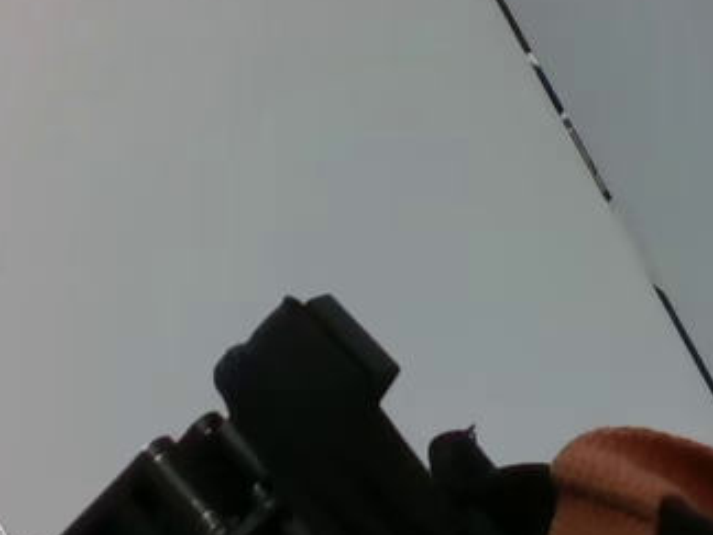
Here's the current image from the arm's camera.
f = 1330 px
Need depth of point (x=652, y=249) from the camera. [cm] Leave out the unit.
79.5

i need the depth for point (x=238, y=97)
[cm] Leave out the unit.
75.5

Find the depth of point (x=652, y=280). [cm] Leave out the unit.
82.0

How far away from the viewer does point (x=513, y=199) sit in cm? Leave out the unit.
80.3

